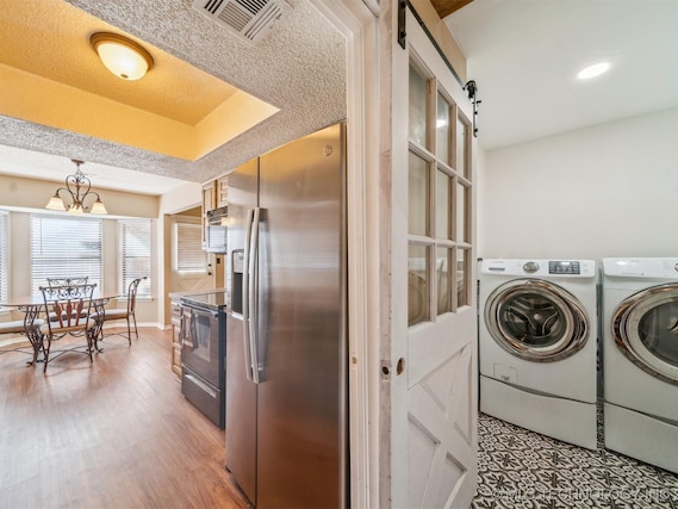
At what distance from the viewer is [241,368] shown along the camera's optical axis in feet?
5.05

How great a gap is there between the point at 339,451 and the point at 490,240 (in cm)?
264

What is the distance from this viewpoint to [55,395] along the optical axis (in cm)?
257

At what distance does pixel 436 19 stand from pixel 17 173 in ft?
18.1

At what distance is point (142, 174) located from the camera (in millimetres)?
3783

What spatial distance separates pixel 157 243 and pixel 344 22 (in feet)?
18.2

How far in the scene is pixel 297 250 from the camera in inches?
46.4

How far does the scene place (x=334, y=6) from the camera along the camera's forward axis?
801 millimetres

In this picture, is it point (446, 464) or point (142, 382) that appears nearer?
point (446, 464)

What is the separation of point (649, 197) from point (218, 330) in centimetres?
347

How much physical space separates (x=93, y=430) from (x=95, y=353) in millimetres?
2202

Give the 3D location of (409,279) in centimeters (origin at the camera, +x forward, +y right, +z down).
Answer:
(102, 25, 9)

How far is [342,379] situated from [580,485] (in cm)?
178

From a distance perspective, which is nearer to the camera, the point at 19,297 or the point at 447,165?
the point at 447,165

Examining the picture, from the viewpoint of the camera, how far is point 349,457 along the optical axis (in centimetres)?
103

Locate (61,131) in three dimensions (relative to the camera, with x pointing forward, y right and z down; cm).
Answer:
(186, -196, -86)

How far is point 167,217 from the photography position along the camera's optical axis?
16.3 feet

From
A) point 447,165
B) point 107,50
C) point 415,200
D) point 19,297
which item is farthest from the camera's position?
point 19,297

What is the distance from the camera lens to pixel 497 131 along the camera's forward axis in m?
2.50

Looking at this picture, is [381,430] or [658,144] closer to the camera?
[381,430]

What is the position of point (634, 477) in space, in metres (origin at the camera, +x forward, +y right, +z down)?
(1.75, 1.77, 1.34)

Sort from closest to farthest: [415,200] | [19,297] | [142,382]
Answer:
[415,200] → [142,382] → [19,297]

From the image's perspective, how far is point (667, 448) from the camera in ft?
5.78
